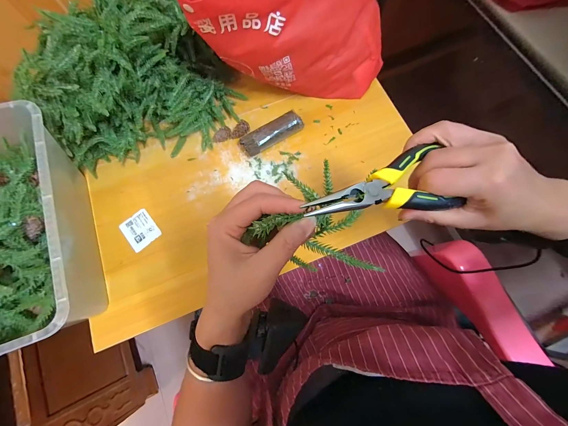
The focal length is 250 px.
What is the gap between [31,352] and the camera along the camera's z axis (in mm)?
488

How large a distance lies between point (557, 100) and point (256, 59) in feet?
1.63

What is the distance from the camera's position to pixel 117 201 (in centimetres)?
43.1

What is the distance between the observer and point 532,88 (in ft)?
1.46

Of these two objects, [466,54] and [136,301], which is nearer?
[136,301]

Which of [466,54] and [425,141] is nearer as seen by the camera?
[425,141]

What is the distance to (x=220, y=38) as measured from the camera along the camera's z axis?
342mm

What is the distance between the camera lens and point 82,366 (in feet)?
1.91

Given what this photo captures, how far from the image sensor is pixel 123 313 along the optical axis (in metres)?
0.37

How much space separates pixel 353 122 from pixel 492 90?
0.34 metres

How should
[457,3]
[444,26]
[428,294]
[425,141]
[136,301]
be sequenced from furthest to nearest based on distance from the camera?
[444,26], [457,3], [428,294], [136,301], [425,141]

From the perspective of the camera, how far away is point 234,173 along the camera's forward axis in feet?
1.43

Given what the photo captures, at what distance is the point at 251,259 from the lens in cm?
18.3

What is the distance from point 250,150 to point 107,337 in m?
0.35

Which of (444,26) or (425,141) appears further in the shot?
(444,26)

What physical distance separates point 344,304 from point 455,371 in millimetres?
224

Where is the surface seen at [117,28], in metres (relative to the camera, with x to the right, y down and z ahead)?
(-0.249, -0.276, 0.377)

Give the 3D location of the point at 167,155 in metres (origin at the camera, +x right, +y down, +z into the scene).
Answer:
(-0.209, -0.103, 0.453)

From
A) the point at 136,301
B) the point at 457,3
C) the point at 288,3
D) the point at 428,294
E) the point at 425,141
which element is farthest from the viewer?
the point at 457,3

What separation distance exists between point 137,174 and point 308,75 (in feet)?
1.14

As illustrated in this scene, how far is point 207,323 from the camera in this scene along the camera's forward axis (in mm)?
204

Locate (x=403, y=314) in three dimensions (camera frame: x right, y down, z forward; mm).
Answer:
(189, 161, 401)

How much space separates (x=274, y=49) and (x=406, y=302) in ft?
1.43
